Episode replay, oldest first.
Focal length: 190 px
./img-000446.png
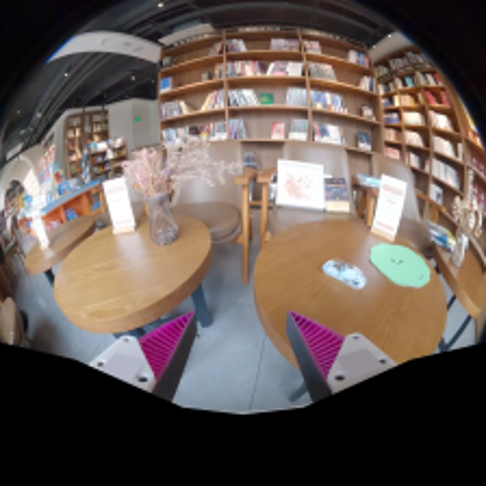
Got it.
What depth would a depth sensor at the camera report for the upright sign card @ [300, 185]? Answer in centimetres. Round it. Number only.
107
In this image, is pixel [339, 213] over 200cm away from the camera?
nope
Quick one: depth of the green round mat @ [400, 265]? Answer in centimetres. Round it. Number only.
41
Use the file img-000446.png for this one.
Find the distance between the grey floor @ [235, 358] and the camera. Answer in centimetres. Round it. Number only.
73
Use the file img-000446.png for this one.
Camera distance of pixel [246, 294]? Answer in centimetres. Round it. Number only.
109
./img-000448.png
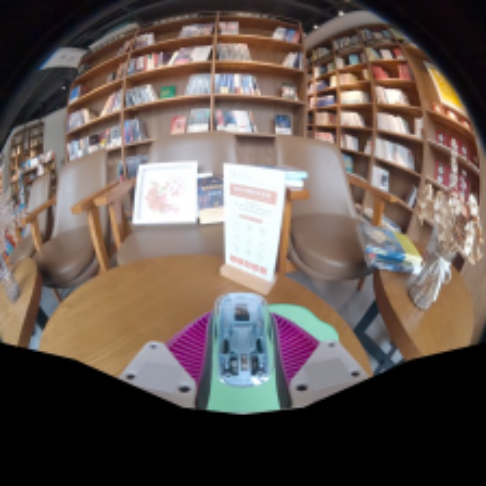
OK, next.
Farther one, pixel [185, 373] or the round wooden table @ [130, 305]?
round wooden table @ [130, 305]
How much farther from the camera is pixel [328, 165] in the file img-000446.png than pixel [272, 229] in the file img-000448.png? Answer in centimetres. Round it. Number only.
77
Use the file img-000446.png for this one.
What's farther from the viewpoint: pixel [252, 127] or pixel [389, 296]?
pixel [252, 127]
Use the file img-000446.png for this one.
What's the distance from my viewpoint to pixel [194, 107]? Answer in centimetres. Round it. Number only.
189
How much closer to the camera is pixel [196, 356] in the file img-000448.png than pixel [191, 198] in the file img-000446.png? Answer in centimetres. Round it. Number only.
114
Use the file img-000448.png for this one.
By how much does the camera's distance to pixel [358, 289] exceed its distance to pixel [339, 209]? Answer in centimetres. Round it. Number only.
15
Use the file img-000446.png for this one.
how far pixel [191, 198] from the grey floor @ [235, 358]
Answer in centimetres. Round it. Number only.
101
